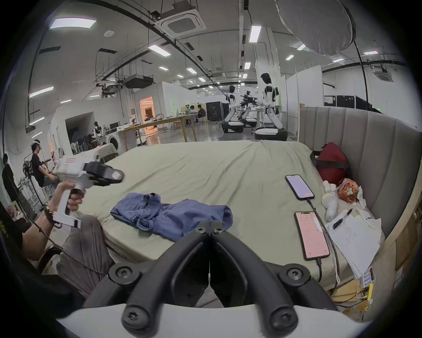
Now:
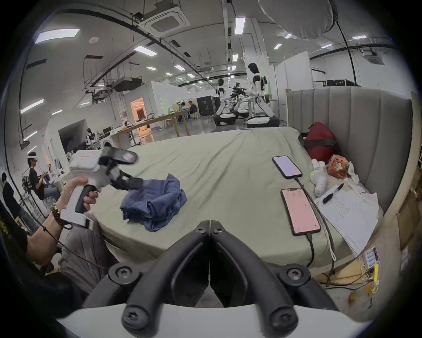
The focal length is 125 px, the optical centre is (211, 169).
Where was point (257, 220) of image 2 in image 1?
[272, 243]
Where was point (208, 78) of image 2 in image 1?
[218, 84]
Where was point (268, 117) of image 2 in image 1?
[277, 129]
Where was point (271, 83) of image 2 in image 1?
[282, 94]
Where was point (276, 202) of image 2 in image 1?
[290, 225]
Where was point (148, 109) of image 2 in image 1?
[157, 109]
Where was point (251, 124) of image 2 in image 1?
[259, 135]
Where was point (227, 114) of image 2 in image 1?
[235, 122]
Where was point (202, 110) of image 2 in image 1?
[211, 115]
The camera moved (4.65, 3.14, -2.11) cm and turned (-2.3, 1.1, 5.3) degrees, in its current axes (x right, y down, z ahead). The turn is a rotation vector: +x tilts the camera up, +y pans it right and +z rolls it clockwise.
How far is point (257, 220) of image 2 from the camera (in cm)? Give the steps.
In image 1: (272, 243)
Lens distortion: too large to triangulate
Depth ~ 28.3 cm
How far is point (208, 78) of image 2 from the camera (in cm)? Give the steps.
In image 1: (218, 84)
Lens distortion: too large to triangulate
Depth ~ 713.4 cm
